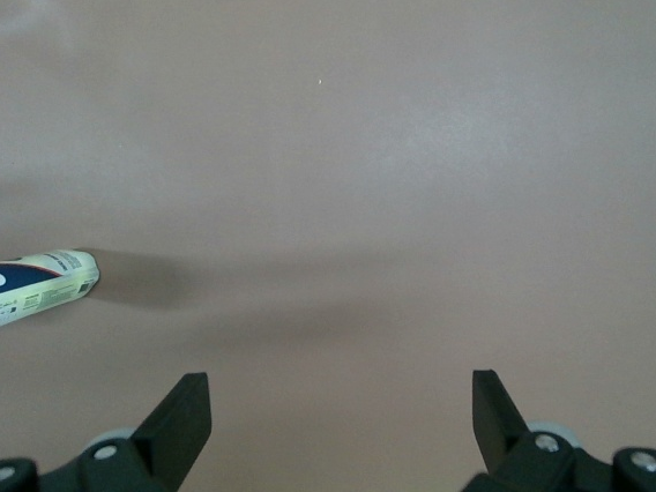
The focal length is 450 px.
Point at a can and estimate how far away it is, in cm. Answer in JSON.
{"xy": [43, 281], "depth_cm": 54.2}
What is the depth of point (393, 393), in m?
0.654
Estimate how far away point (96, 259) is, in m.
0.655
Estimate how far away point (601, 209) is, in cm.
62.5
